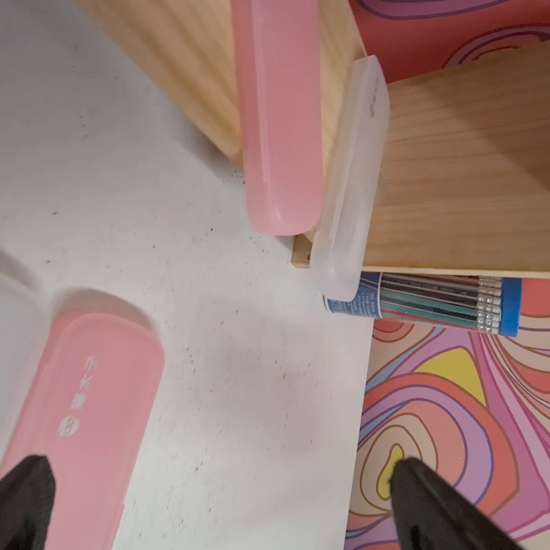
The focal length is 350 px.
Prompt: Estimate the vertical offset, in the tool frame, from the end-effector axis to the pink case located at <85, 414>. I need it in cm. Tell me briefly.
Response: It's 5.6cm down in the gripper's frame.

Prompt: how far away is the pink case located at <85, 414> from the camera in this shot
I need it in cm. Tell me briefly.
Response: Close to 18.6cm.

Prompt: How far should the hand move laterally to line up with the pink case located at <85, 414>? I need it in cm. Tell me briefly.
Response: 7.8cm left or so.

